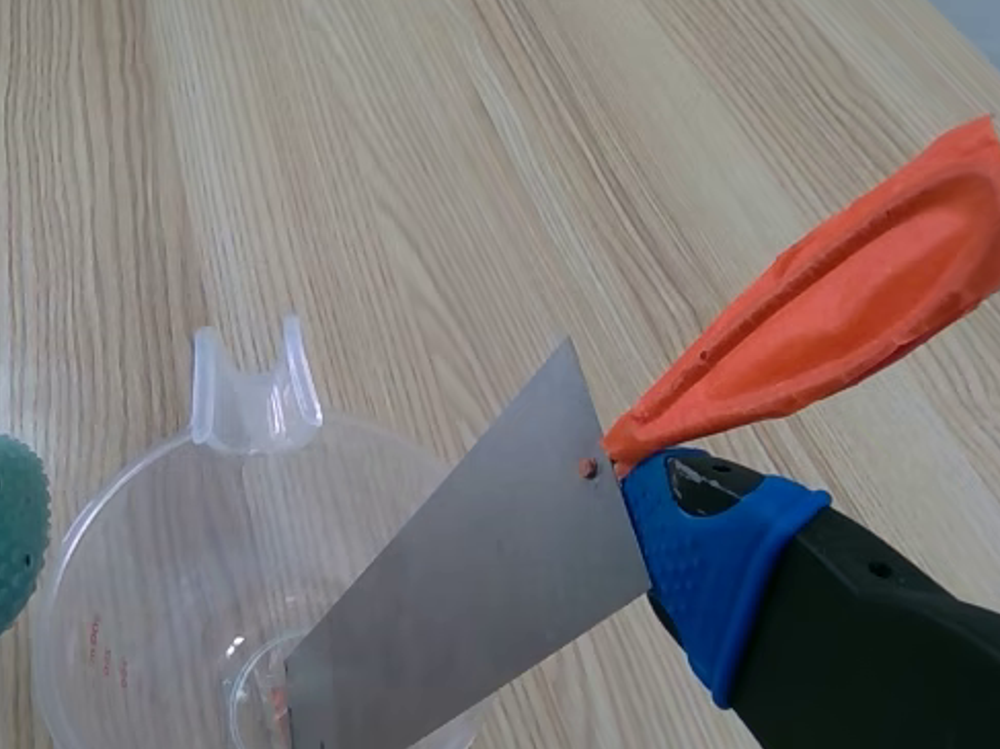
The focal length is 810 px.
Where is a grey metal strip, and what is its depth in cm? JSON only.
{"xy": [460, 579], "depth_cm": 15.3}
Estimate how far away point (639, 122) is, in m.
0.365
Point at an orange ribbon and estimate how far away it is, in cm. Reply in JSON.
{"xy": [851, 296], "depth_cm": 8.9}
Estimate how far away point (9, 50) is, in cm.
38.5
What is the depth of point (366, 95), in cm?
37.3
